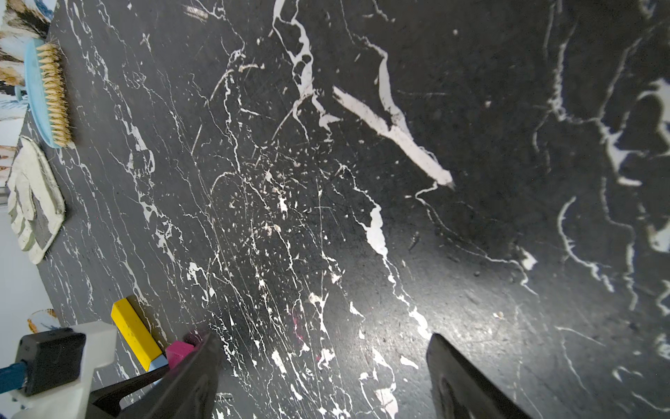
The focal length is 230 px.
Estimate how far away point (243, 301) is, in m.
0.209
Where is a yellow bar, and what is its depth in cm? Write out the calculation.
Pixel: (129, 323)
Edges: (115, 302), (152, 360)
Size in the image = √((152 - 115)² + (360 - 302)²) = 69 px
Real size ≈ 8.7 cm
Distance from the camera = focal length · real size / size in the image = 230 · 8.7 / 69 = 29.0 cm
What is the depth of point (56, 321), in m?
0.530
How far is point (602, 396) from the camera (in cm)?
10.7
